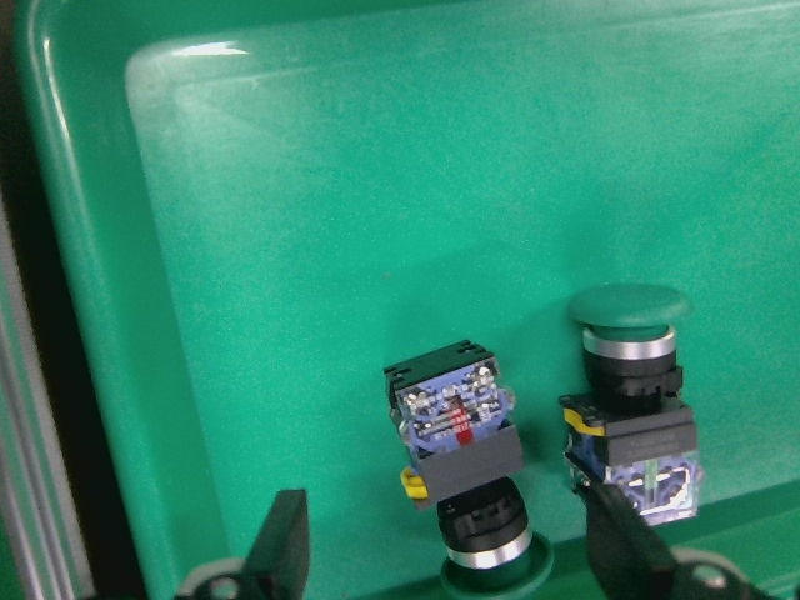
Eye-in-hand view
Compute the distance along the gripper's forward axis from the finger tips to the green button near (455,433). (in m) around 0.021 meters
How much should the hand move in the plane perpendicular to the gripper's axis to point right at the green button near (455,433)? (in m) right: 0.004 meters / up: 0.015 meters
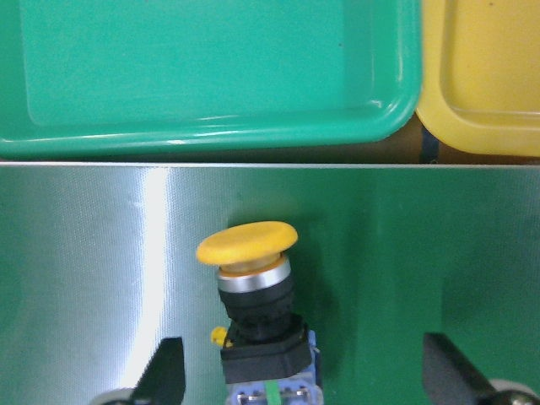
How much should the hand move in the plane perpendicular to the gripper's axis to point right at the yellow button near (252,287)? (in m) left: 0.018 meters / up: 0.031 meters
